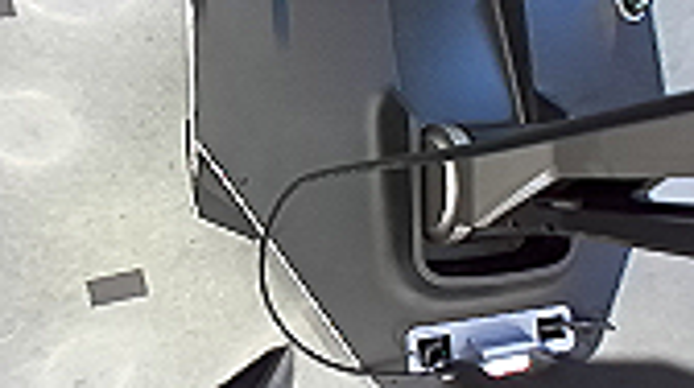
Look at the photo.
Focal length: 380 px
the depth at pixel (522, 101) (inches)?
About 19.8 in
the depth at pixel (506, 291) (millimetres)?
About 448 mm
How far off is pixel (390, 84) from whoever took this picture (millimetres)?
About 429 mm
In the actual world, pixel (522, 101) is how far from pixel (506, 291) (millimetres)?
About 252 mm
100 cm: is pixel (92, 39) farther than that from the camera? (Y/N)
N
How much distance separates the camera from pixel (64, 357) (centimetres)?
About 63.4 cm
